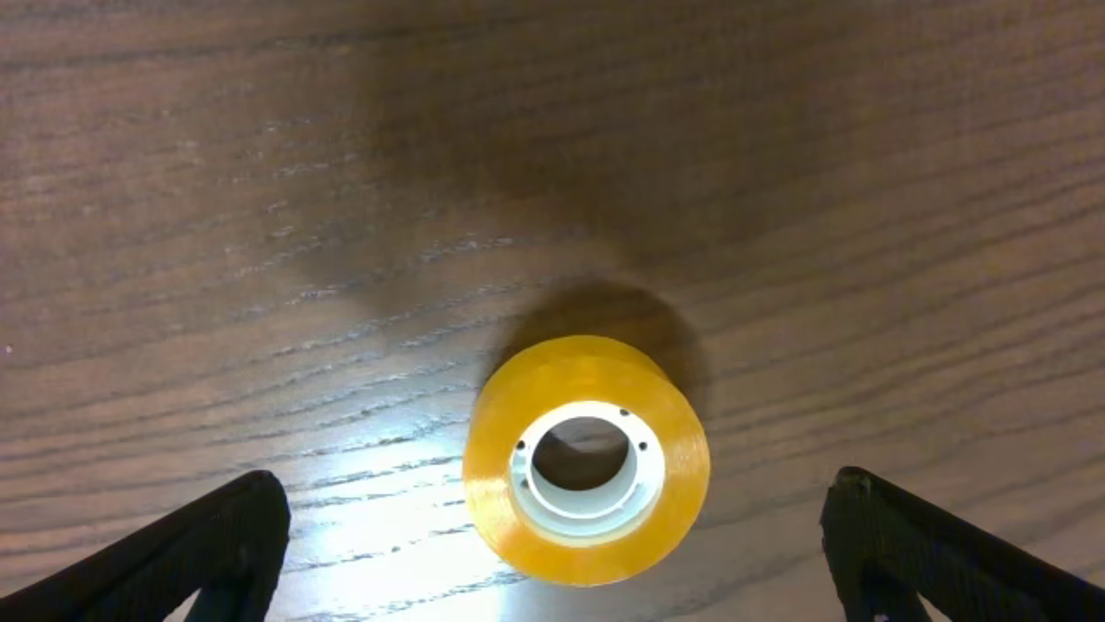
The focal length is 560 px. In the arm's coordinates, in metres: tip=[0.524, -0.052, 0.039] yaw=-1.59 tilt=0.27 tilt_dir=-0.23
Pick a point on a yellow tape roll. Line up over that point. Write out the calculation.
Yellow tape roll: pixel (580, 538)
Where the gripper would land: (539, 442)
Error right in the picture ≈ 0.009 m
Error up in the picture ≈ -0.024 m
Picture right, in the arm's axes = (cos(yaw), sin(yaw)) = (cos(-1.59), sin(-1.59)) = (-0.019, -1.000)
Picture up, in the arm's axes = (-sin(yaw), cos(yaw)) = (1.000, -0.019)
Move = error right * picture right + error up * picture up = 0.009 * (-0.019, -1.000) + (-0.024) * (1.000, -0.019) = (-0.024, -0.009) m
New position = tip + move = (0.524, -0.052) + (-0.024, -0.009) = (0.500, -0.061) m
Distance to move = sqrt((-0.024)^2 + (-0.009)^2) = 0.026 m
Already lined up (within 0.02 m)? 0.026 >= 0.02, so no
